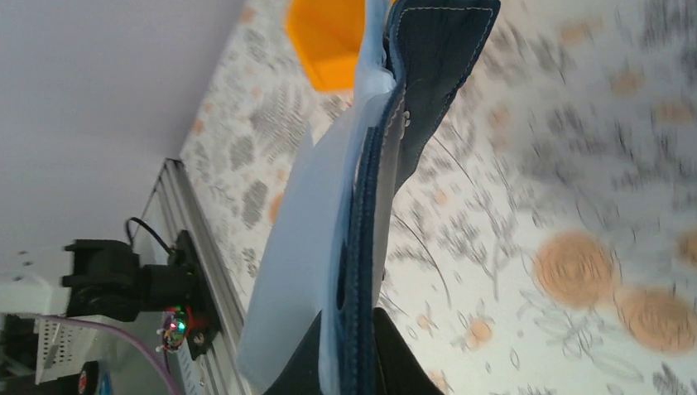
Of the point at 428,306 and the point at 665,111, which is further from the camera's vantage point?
the point at 428,306

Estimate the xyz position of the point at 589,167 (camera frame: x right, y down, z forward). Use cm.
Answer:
(13.4, -1.7, 19.5)

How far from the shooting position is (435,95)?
136 millimetres

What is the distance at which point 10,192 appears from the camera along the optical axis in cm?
59.5

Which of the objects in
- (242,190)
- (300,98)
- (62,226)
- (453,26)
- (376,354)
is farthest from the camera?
(62,226)

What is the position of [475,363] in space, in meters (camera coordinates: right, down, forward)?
(0.079, 0.103, 0.218)

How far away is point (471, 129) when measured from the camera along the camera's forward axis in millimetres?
251

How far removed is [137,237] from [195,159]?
27.1 centimetres

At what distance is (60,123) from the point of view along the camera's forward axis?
57.9 centimetres

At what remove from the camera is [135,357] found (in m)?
0.615

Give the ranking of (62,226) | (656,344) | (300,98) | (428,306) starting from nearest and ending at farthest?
1. (656,344)
2. (428,306)
3. (300,98)
4. (62,226)

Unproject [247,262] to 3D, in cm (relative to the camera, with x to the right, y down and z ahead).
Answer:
(-12.1, 7.9, 42.7)

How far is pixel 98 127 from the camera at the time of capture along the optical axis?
2.001 ft

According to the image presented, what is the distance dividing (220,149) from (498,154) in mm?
431

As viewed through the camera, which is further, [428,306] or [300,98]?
[300,98]

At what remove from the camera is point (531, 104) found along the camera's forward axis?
224mm

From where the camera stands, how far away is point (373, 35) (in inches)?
4.27

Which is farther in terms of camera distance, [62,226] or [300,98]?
[62,226]

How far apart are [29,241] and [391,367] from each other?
2.771 ft

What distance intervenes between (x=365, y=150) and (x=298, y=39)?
26.5 cm

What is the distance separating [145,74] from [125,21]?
0.083 m

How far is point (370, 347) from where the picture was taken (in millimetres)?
66

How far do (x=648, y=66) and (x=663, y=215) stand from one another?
0.260ft
